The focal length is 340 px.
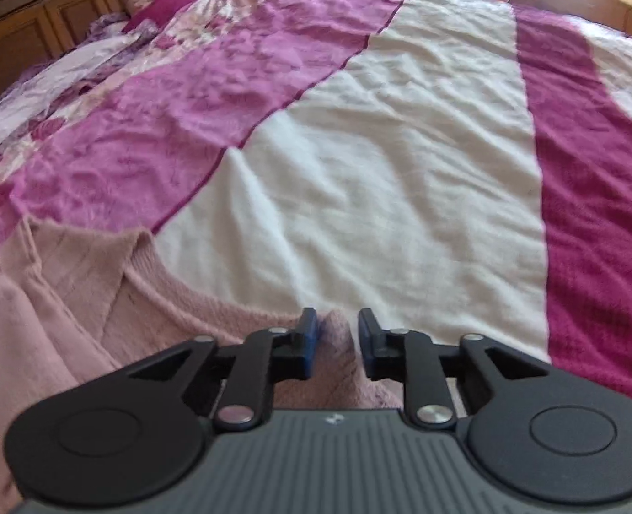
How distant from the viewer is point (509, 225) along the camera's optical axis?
21.0 cm

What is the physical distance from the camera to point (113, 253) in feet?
0.723

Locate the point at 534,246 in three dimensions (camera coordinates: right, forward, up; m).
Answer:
(0.146, 0.195, 0.005)

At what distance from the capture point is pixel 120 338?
182mm

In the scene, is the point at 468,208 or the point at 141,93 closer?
the point at 468,208

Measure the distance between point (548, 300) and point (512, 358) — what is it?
13.0cm

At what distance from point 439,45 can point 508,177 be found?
1.271ft

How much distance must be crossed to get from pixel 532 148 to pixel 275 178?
0.246 m

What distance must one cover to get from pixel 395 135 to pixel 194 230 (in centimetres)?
19.7

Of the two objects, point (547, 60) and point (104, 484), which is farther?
point (547, 60)

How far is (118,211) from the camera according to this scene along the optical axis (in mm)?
270

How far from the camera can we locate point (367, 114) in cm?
33.2

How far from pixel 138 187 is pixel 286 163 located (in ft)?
0.481

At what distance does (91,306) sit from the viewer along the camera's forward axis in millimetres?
195

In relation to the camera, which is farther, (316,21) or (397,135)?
(316,21)

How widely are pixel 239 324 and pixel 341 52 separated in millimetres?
504

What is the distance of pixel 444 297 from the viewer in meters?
0.182

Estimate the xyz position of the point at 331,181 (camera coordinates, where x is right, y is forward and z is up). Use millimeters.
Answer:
(12, 263, 59)

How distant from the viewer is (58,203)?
28.8 centimetres

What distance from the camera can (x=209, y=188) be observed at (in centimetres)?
27.5

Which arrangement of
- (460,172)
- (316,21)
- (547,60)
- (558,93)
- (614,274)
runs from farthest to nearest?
1. (316,21)
2. (547,60)
3. (558,93)
4. (460,172)
5. (614,274)

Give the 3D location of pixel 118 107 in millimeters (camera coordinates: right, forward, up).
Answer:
(-338, 465, 243)

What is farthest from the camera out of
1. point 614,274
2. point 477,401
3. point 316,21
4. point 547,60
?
point 316,21
